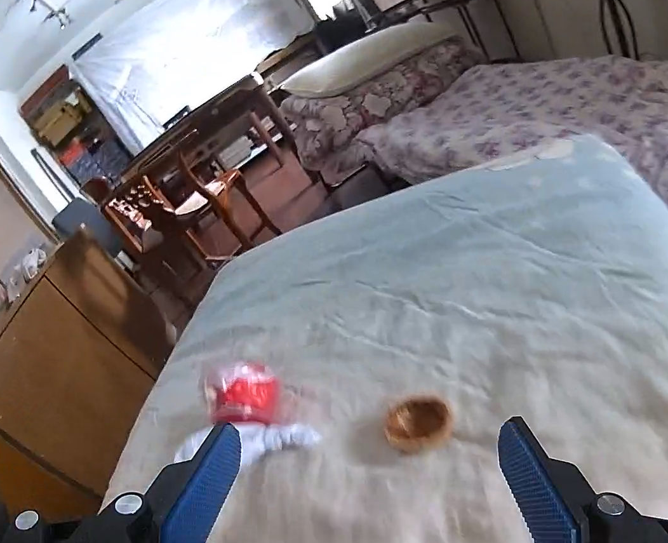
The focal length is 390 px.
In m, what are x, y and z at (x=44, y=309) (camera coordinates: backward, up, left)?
(-0.852, -0.073, 0.796)

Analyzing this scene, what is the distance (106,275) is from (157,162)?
0.51 m

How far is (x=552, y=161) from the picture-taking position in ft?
0.95

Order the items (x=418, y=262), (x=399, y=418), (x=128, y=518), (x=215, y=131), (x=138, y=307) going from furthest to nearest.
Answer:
(x=215, y=131)
(x=138, y=307)
(x=418, y=262)
(x=399, y=418)
(x=128, y=518)

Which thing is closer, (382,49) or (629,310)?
(629,310)

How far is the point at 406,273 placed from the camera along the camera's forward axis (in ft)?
0.93

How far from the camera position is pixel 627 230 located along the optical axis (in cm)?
19.5

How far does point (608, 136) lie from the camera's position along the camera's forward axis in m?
0.60

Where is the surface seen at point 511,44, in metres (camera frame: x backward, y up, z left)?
(-1.460, 1.086, -0.778)

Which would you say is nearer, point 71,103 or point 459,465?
point 459,465

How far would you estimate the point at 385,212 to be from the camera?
361 millimetres

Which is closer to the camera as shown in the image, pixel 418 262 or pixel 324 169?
pixel 418 262

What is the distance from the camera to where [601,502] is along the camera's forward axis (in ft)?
0.19

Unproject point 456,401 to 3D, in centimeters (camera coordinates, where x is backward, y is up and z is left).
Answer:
(-18.3, -6.5, -6.2)

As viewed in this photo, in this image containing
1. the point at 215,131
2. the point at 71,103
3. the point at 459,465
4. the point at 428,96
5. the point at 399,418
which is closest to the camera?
the point at 459,465

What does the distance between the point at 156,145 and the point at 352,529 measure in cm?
204.6

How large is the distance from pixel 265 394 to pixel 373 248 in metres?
0.16

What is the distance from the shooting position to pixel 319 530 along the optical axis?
0.533 feet

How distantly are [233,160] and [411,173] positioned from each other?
2.66m

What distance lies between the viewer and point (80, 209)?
2.42m

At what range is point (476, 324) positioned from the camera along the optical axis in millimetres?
212

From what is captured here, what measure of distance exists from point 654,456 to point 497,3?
6.199 feet

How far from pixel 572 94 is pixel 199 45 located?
307.1 centimetres
